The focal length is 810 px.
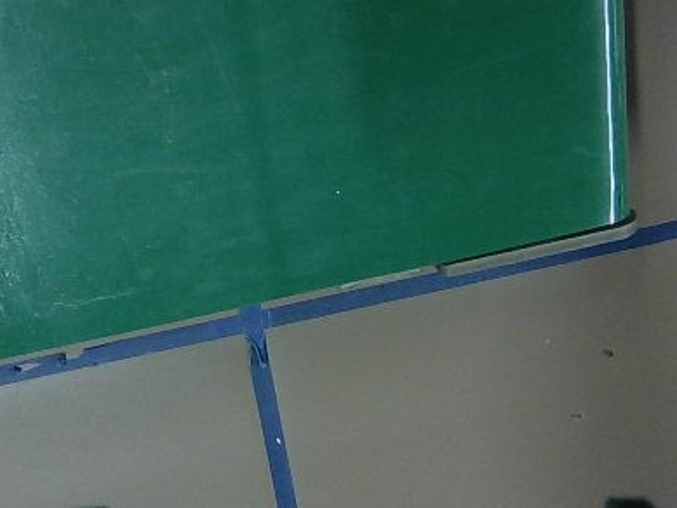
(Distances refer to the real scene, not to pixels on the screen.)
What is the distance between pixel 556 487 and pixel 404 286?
0.156 meters

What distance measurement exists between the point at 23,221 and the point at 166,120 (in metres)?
0.060

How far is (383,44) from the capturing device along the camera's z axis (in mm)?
271

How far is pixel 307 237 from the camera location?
0.291 meters

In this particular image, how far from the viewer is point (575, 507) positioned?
18.10 inches

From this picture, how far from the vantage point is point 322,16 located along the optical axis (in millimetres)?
264

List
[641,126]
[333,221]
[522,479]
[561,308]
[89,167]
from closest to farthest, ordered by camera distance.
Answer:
[89,167] → [333,221] → [641,126] → [561,308] → [522,479]

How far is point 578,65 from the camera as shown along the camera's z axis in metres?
0.286

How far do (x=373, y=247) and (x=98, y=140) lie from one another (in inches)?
4.11

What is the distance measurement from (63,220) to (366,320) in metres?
0.165

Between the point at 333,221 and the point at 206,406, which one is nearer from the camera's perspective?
the point at 333,221

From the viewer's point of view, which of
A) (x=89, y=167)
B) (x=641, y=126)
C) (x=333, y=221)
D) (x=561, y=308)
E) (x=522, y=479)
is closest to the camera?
(x=89, y=167)

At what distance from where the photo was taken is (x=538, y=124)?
29.1cm

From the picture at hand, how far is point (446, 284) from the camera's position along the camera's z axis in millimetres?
390

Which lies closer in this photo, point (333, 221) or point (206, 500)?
point (333, 221)

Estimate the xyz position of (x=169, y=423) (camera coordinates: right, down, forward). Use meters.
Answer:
(-0.082, 0.082, 0.390)

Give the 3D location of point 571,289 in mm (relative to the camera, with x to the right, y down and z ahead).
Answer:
(114, 17, 405)

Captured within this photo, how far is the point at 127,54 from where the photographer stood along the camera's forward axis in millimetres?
257

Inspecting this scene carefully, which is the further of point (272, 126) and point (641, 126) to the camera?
point (641, 126)

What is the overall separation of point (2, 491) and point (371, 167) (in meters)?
0.249

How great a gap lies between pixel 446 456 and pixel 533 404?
53mm

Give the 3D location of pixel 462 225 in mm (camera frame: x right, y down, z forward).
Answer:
(45, -11, 300)

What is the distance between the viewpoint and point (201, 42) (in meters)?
0.259
